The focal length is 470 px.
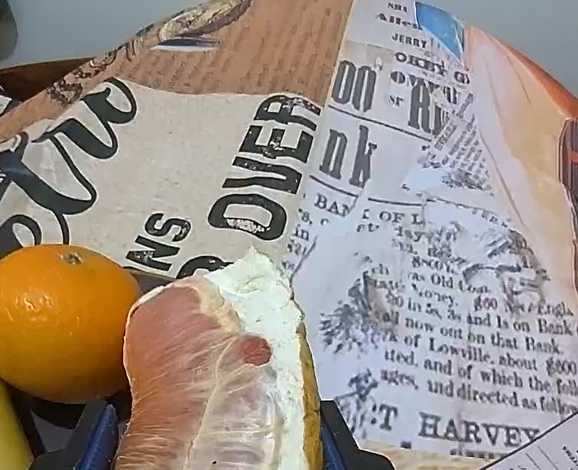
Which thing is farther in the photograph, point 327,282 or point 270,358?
point 327,282

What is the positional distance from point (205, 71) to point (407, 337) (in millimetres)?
251

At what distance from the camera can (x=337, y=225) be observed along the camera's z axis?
25.2 centimetres

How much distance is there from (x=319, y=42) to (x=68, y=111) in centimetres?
20.2

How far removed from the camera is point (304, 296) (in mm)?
208

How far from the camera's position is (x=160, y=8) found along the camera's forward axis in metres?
1.219

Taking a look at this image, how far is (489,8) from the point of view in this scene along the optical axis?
107.5cm

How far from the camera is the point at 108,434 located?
93 mm

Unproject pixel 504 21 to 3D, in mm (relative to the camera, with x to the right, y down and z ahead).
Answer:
(592, -581, 1085)

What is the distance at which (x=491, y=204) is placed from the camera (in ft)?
0.878

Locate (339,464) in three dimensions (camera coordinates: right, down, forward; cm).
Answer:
(1.1, 4.5, 8.6)

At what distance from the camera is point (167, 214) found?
241 mm

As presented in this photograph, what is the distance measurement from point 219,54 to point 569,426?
337 millimetres

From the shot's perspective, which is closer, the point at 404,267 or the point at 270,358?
the point at 270,358

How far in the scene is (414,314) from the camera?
19.7 centimetres

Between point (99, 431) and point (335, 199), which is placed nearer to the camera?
point (99, 431)

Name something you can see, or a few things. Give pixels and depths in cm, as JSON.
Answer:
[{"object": "worktop", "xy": [450, 267], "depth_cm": 22.3}]

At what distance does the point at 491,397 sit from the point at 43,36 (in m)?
1.605
